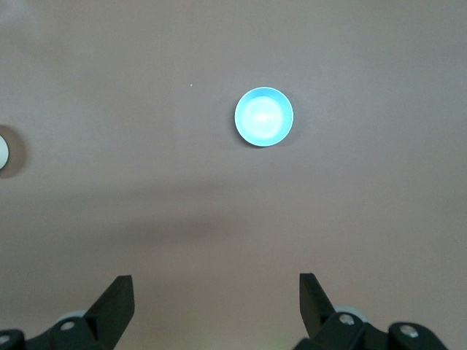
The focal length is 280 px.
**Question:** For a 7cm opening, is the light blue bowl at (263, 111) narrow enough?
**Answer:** no

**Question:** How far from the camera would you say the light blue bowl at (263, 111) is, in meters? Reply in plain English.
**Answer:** The light blue bowl at (263, 111) lies at roughly 0.612m from the camera.

